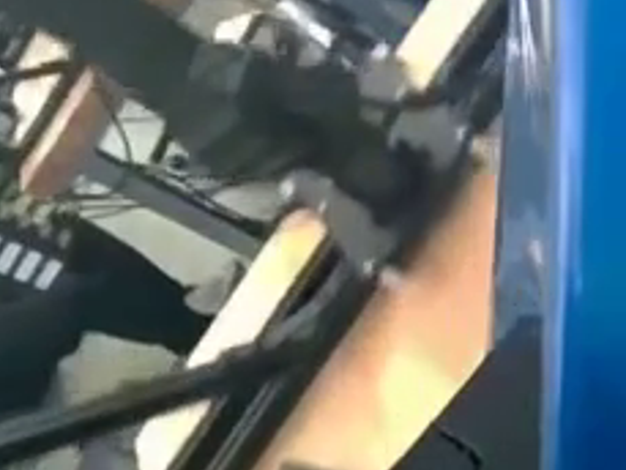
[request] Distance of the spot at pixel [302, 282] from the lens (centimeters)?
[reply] 68.3
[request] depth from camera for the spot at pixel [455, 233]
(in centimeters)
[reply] 58.1
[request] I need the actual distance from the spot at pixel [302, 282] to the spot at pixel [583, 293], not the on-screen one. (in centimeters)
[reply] 63.5
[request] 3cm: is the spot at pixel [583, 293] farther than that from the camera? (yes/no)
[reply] yes
